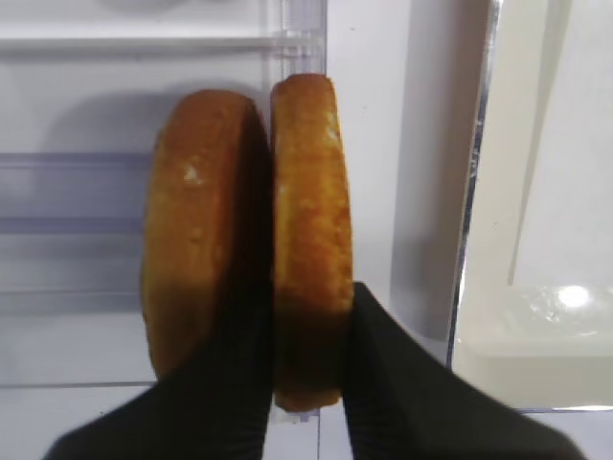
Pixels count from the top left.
What is the distance between the camera and point column 65, row 149? Give it in centimeters. Answer: approx. 19.5 centimeters
Point column 132, row 124 — depth? Give it in centimeters. Answer: approx. 19.1 centimeters
Find the depth of point column 276, row 368. Give it in centimeters. Answer: approx. 10.6 centimeters
